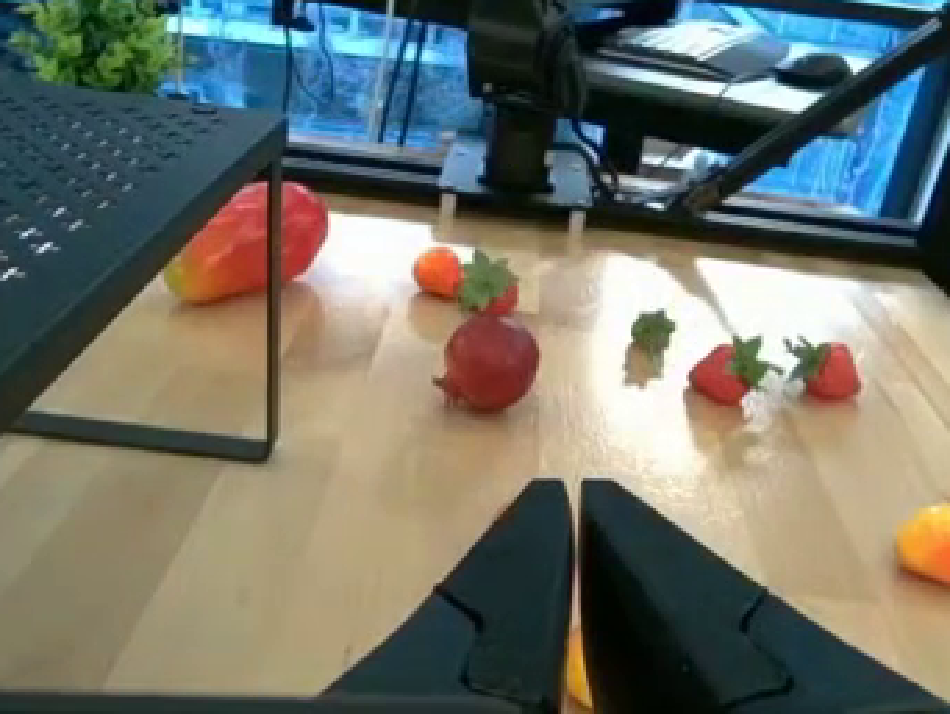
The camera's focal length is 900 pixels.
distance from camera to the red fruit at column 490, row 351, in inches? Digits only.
17.7
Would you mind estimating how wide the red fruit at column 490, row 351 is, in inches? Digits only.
1.8
